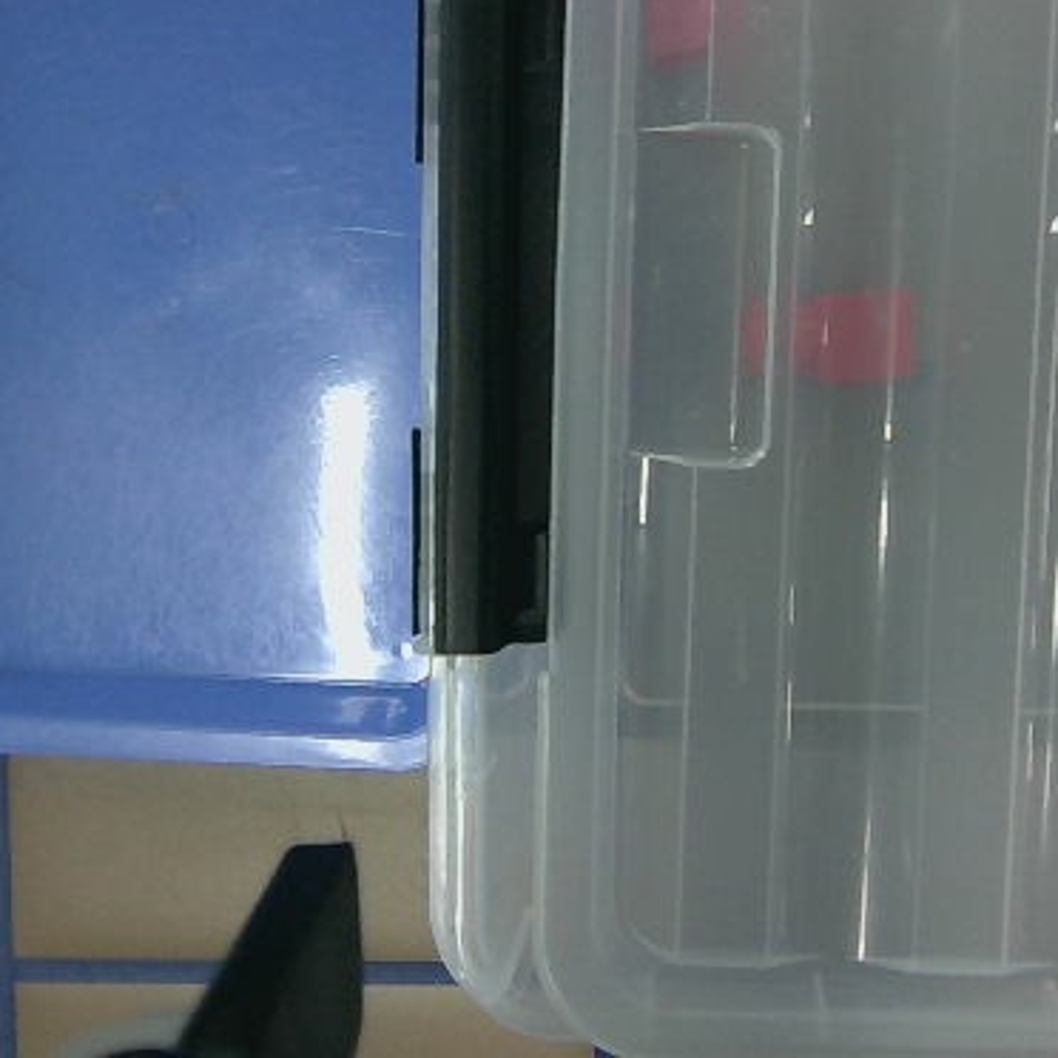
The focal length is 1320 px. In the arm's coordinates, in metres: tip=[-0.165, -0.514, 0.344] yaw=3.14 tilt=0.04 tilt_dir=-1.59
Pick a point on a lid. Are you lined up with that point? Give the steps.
Lid: at (100, 69)
Where the gripper would land: (700, 472)
Error right in the picture: about -0.222 m
Error up in the picture: about 0.155 m
Picture right, in the arm's axes = (cos(yaw), sin(yaw)) = (cos(3.14), sin(3.14)) = (-1.000, 0.002)
Picture up, in the arm's axes = (-sin(yaw), cos(yaw)) = (-0.002, -1.000)
Move = error right * picture right + error up * picture up = -0.222 * (-1.000, 0.002) + 0.155 * (-0.002, -1.000) = (0.222, -0.155) m
Target = tip + move = (-0.165, -0.514) + (0.222, -0.155) = (0.057, -0.669) m
Length of the move = sqrt(0.222^2 + (-0.155)^2) = 0.271 m
Lined up (within 0.02 m)? 0.271 >= 0.02, so no
